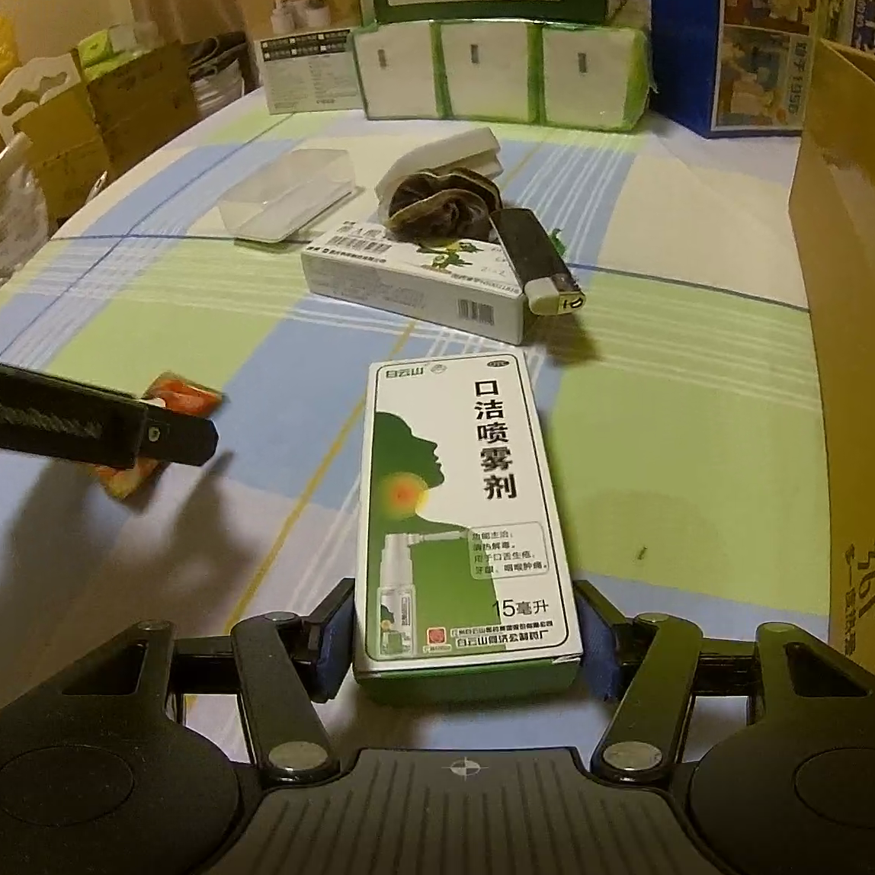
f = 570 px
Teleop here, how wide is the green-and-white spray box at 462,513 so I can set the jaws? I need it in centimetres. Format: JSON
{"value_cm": 4.9}
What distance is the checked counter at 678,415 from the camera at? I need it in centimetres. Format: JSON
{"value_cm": 21.7}
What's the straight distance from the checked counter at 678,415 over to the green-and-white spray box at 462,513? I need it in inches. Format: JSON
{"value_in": 4.7}
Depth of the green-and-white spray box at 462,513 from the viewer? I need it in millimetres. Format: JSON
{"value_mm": 141}
